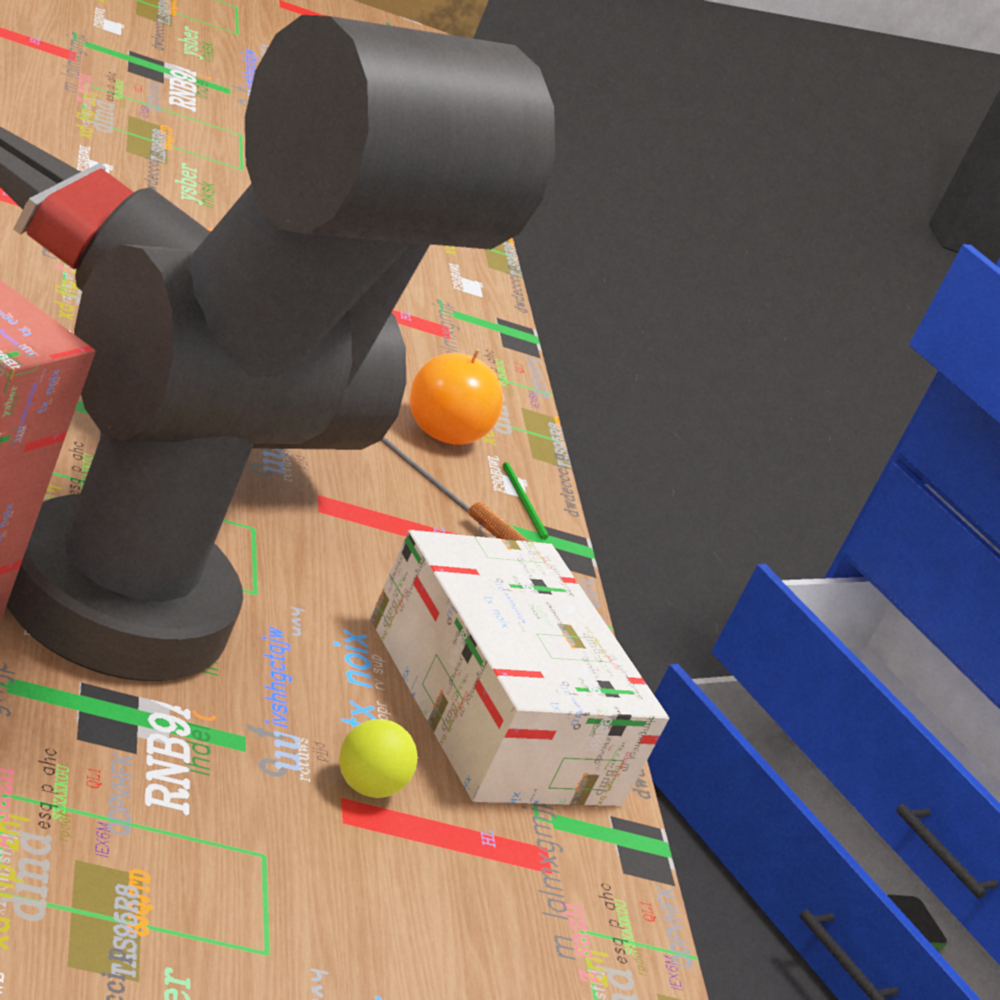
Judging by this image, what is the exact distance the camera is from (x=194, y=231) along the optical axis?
1.38 metres

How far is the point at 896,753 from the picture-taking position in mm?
2280

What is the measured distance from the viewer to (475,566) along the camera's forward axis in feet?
4.30

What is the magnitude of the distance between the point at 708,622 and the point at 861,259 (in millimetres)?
1513

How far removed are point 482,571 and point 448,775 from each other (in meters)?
0.12

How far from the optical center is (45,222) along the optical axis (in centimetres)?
137.0

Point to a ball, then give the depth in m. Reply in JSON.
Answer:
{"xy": [378, 758], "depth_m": 1.179}

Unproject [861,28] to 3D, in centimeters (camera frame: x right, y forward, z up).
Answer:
(85.9, 558.2, 112.1)

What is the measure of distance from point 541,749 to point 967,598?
122.3 centimetres

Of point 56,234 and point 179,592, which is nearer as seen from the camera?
point 179,592

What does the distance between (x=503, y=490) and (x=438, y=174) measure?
1.775ft

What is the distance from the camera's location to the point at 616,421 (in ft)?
10.52

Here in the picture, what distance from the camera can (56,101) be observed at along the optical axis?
1793mm

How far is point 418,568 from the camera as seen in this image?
4.277ft

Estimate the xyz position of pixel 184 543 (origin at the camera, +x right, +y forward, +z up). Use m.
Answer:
(-0.161, 1.198, -0.022)

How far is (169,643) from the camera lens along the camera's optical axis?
1199 mm

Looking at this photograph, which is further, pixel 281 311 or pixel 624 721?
pixel 624 721

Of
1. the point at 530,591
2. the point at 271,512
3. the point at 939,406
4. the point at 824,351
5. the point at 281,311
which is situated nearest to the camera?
the point at 281,311
